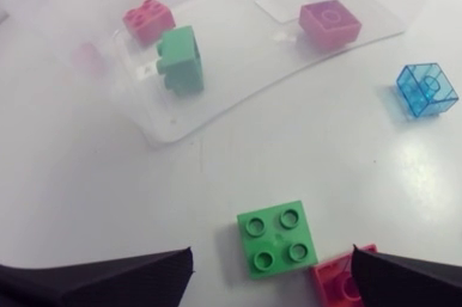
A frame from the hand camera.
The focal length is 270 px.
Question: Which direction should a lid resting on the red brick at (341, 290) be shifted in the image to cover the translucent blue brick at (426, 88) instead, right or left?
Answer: Right.

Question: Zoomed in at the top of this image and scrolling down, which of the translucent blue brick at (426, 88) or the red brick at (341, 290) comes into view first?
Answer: The translucent blue brick.

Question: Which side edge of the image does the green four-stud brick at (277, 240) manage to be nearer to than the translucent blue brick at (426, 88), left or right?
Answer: Left.

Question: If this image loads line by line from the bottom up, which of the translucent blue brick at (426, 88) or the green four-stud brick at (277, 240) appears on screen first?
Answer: The green four-stud brick.

